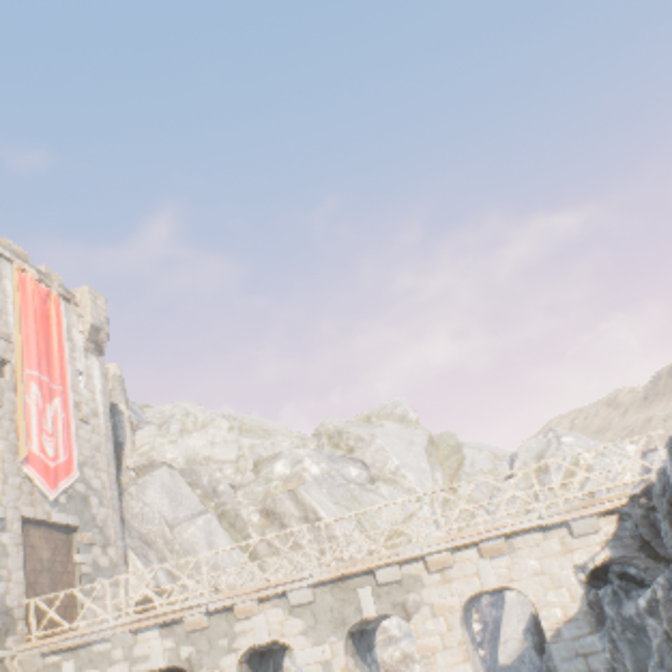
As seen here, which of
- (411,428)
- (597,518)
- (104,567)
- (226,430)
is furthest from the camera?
(411,428)

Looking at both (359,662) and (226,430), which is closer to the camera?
(359,662)

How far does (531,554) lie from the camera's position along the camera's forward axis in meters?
16.9

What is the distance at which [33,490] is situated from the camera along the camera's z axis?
73.4 feet

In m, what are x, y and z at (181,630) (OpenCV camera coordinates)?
(-4.26, 8.08, 18.32)

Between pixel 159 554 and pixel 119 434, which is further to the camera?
pixel 119 434

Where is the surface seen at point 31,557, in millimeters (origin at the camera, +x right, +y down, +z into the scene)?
(-9882, 7189, 21472)

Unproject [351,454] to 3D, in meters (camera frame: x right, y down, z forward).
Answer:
(0.80, 7.27, 41.47)

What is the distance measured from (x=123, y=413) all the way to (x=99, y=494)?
386 inches

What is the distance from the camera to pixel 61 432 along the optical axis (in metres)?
24.8

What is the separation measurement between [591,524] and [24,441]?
17.4m

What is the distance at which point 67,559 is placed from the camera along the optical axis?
2326cm

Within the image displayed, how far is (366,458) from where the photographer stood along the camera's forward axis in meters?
40.7

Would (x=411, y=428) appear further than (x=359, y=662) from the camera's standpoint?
Yes

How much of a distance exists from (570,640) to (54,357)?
2012cm

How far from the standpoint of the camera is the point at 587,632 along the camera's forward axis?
1605 centimetres

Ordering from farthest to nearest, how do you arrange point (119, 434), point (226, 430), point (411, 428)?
point (411, 428) → point (226, 430) → point (119, 434)

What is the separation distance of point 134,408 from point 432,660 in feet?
89.0

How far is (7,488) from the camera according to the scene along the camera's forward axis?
21141mm

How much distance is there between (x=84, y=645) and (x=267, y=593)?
5.73m

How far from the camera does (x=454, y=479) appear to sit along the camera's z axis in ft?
133

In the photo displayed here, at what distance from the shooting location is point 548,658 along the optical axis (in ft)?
86.9

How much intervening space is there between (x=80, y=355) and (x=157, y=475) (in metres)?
8.16
